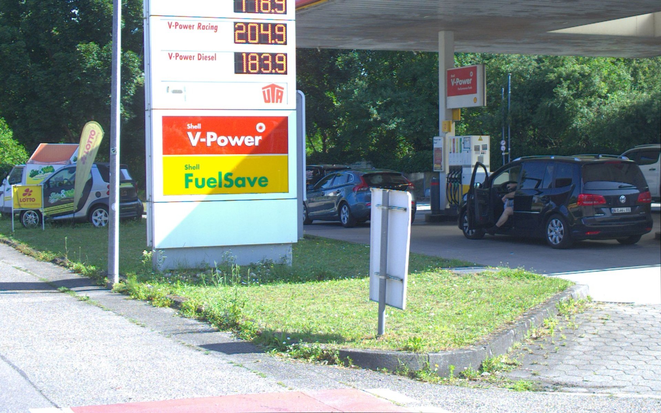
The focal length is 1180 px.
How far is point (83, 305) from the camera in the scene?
13.6m

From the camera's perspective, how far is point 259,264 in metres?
16.1

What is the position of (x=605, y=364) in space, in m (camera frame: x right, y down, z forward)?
(2.43, 1.41, 10.35)

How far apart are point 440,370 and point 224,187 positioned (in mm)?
6880

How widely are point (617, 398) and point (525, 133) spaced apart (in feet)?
120

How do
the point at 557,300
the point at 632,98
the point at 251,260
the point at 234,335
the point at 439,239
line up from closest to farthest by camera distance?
the point at 234,335
the point at 557,300
the point at 251,260
the point at 439,239
the point at 632,98

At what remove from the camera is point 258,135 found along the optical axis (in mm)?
15930

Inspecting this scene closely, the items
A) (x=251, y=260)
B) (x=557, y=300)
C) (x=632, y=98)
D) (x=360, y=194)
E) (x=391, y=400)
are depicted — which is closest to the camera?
(x=391, y=400)

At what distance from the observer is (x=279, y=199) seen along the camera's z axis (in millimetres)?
16066

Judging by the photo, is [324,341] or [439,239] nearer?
[324,341]

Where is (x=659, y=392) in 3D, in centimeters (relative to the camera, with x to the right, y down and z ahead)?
(259, 148, 924)

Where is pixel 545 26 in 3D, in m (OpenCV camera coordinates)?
(5.30, -4.27, 28.83)

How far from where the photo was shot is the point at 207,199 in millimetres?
15679

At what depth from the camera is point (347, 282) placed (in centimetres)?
1516

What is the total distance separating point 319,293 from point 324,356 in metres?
4.27

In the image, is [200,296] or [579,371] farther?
[200,296]

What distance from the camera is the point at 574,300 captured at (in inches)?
516

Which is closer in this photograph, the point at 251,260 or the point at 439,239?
the point at 251,260

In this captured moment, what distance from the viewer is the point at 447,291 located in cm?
1398

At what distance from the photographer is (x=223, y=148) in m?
15.8

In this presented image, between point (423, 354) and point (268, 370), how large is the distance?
4.42ft

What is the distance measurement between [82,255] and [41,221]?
814cm

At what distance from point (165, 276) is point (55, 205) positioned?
36.7 ft
